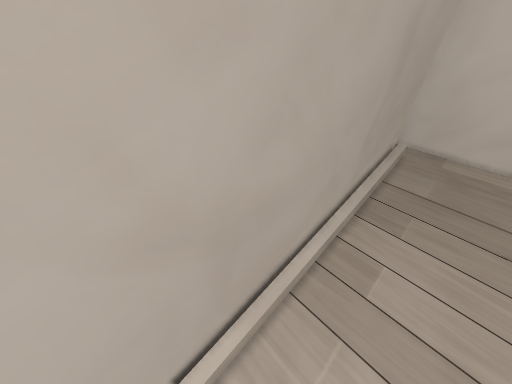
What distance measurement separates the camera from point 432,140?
4.412ft

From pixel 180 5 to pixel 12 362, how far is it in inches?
17.14

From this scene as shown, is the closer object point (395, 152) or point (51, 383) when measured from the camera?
point (51, 383)

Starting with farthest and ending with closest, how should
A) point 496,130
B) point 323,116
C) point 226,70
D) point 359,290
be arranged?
point 496,130 → point 359,290 → point 323,116 → point 226,70

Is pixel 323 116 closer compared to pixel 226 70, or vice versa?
pixel 226 70

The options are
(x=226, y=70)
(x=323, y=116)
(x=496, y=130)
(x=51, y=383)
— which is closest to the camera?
(x=226, y=70)

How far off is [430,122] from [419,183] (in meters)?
0.447

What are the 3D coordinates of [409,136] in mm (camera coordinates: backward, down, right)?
(-1427, -394, 1090)

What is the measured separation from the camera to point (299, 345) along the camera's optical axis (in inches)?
26.56

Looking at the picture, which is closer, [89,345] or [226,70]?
[226,70]

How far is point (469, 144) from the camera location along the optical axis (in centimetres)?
122.5

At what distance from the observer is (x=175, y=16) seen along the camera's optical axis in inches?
7.66

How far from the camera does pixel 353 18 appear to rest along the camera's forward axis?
397 millimetres

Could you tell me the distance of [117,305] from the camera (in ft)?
1.003

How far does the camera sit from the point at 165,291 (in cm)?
37.0

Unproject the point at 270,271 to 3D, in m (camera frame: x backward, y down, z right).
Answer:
(-0.739, 0.292, 0.053)

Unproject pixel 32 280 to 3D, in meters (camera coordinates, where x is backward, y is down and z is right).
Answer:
(-0.211, 0.093, -0.234)

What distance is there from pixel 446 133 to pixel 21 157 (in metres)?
1.821

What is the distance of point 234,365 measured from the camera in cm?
64.9

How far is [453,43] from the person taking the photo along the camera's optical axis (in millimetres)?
1065

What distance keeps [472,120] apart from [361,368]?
1440 mm

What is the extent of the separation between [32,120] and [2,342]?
247mm

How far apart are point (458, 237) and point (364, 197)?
16.68 inches
